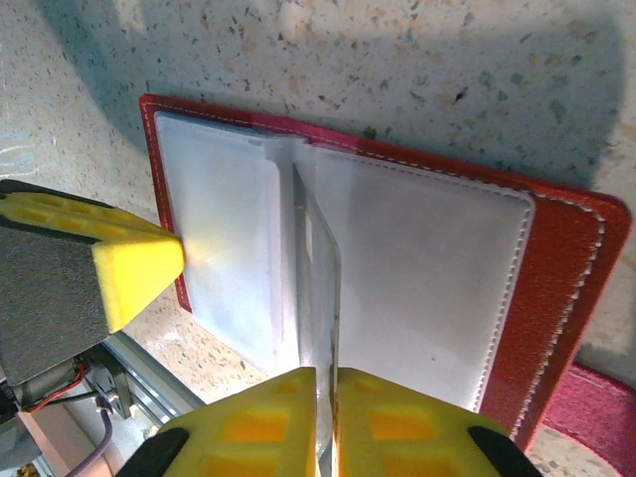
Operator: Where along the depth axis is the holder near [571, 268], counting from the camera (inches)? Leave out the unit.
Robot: 2.9
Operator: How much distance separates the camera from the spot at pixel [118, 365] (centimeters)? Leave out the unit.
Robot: 34.4
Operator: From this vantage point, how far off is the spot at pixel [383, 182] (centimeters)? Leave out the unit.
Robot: 9.2
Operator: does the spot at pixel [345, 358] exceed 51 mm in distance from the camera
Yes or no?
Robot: Yes
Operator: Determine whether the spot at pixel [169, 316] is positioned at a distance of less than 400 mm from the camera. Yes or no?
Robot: Yes
